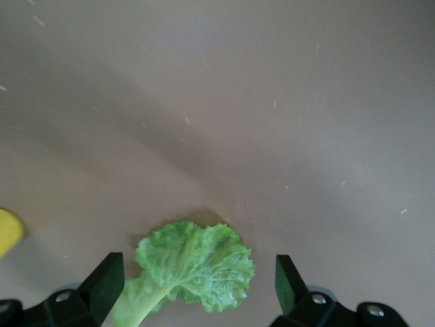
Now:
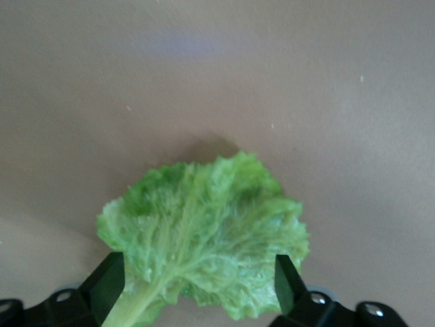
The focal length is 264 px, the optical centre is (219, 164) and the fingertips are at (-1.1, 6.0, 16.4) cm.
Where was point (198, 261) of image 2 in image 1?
[191, 277]
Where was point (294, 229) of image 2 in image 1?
[246, 262]
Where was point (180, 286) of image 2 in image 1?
[177, 290]
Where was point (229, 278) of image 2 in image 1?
[207, 288]
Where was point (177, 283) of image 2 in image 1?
[176, 288]
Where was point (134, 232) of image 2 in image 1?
[155, 258]
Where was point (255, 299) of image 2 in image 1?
[221, 300]
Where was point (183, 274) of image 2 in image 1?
[182, 284]
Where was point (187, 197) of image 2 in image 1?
[187, 241]
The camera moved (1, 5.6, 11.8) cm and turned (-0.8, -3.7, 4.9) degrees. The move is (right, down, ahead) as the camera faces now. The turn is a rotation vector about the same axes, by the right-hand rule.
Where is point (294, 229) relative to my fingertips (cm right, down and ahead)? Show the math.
Same point in image 1: (246, 262)
Lens distortion: small
With the camera's turn undone = (246, 262) rotated by (0.8, 3.7, -4.9) degrees = (271, 255)
Parallax in y = 255 - 229 = 26 px
Pixels from centre = 255 - 164 = 91 px
Depth = (focal length · move down - pixels from centre · move ahead) / parallax = (264 · 5.6 - 91 · 11.8) / 26 = (1478.4 - 1073.8) / 26 = 404.6 / 26 = 15.6 cm
Right of the camera = (x - centre x) · depth / focal length = (294 - 219) · 15.6 / 264 = 4.4 cm
Down from the camera = (y - centre y) · depth / focal length = (229 - 164) · 15.6 / 264 = 3.8 cm
From the fingertips = (right, down, depth) - fingertips = (4.4, 3.8, 15.6) - (-1.1, 6.0, 16.4) = (5.5, -2.2, -0.8) cm
Between the fingers? no
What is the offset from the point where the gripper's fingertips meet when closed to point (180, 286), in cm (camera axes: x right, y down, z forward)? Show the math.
Same point in image 1: (177, 290)
Lens distortion: small
With the camera's turn undone = (177, 290) rotated by (0.8, 3.7, -4.9) degrees = (205, 287)
Parallax in x = 205 - 180 = 25 px
Pixels from centre = 205 - 219 = -14 px
Depth = (focal length · move right - pixels from centre · move ahead) / parallax = (264 · 1 - (-14) · 11.8) / 25 = (264 - (-165.2)) / 25 = 429.2 / 25 = 17.2 cm
Right of the camera = (x - centre x) · depth / focal length = (180 - 219) · 17.2 / 264 = -2.5 cm
Down from the camera = (y - centre y) · depth / focal length = (286 - 164) · 17.2 / 264 = 7.9 cm
From the fingertips = (right, down, depth) - fingertips = (-2.5, 7.9, 17.2) - (-1.1, 6.0, 16.4) = (-1.4, 1.9, 0.8) cm
Between the fingers? no
